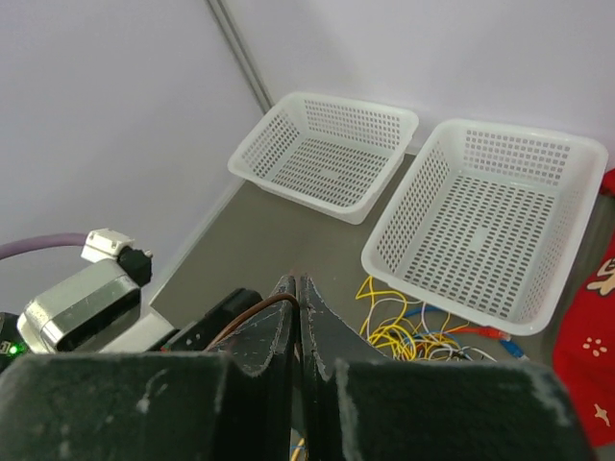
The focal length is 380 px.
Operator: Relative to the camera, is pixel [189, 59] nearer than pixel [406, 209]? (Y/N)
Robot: N
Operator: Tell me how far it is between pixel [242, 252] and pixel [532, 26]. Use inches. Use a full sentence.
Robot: The estimated distance from pixel [532, 26] to pixel [242, 252] is 24.8 in.
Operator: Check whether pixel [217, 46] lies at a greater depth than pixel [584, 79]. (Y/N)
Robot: Y
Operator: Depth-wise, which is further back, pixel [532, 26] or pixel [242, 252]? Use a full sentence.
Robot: Of pixel [532, 26] and pixel [242, 252], the more remote from the camera is pixel [242, 252].
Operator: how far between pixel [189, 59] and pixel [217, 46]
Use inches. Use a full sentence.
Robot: Pixel [189, 59] and pixel [217, 46] sit about 3.2 in from each other.
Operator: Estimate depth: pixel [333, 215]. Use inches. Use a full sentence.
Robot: The depth of pixel [333, 215] is 29.6 in.
